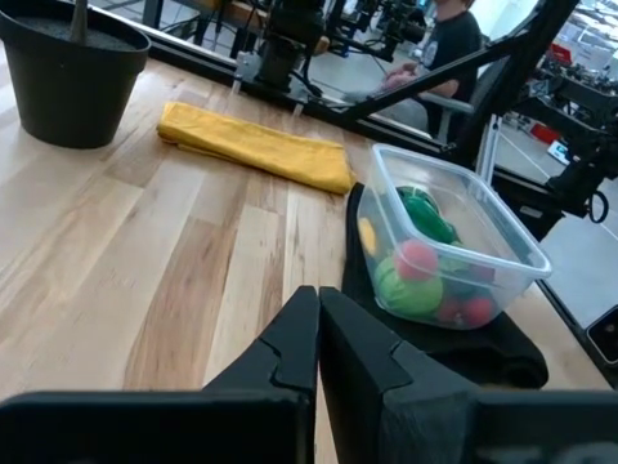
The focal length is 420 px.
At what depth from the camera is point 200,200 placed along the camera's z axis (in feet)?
1.249

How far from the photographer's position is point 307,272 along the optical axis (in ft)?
1.169

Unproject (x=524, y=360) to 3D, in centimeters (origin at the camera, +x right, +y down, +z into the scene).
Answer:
(15.9, 9.5, 31.5)

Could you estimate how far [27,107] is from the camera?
0.343m

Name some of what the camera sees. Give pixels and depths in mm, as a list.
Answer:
- tupperware (451, 251): 287 mm

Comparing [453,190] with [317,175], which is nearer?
[453,190]

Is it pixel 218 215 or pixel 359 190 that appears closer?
pixel 218 215

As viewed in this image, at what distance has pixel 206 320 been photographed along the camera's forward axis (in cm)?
27.3

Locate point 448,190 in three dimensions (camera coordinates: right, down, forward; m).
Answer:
(0.145, -0.044, 0.442)

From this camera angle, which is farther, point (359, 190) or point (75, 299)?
point (359, 190)

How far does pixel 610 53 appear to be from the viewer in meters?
3.932

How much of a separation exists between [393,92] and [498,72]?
0.571 ft

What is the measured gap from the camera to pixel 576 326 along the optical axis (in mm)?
448

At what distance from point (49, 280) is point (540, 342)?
0.418 metres

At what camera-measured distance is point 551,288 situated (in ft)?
1.676

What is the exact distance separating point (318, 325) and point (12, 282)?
236mm

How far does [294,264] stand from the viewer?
0.358 meters

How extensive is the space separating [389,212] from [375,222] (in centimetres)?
4.1
